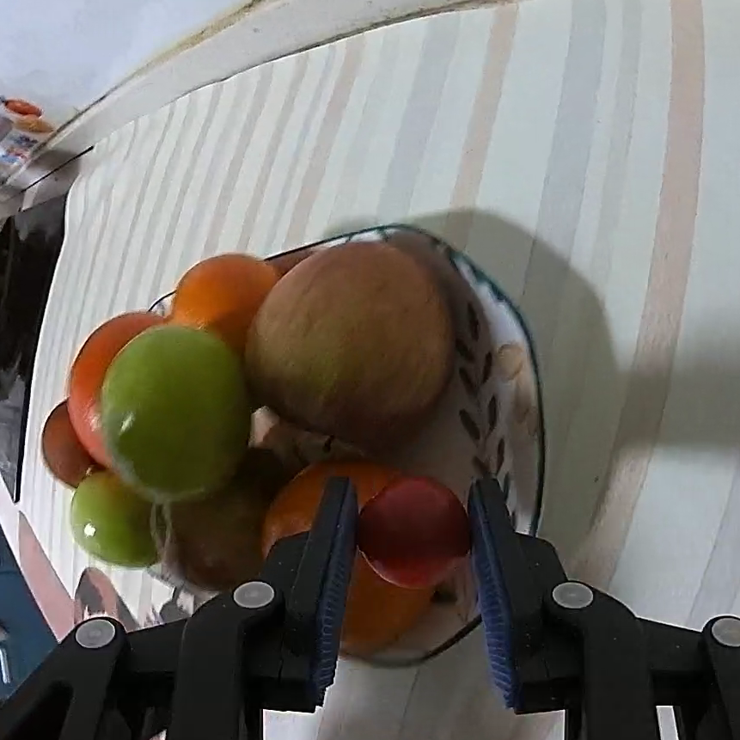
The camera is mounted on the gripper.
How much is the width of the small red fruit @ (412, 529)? 24 millimetres or so.
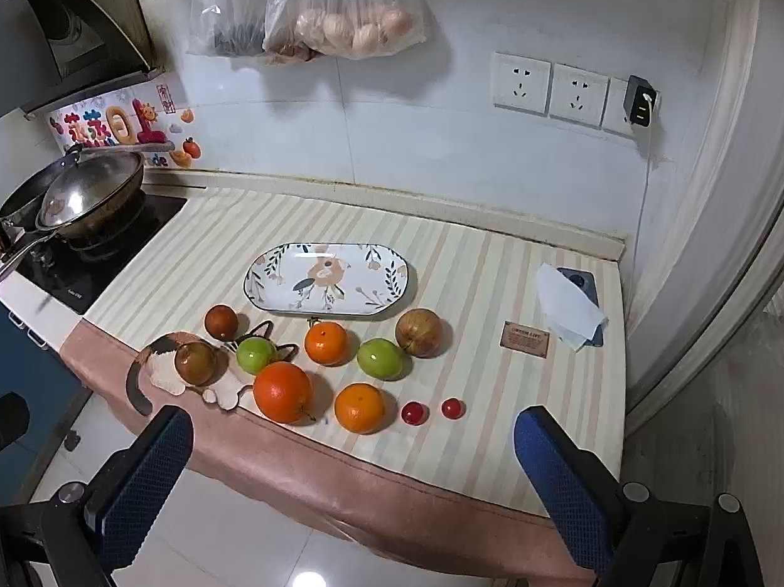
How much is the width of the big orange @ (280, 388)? 78 millimetres or so.
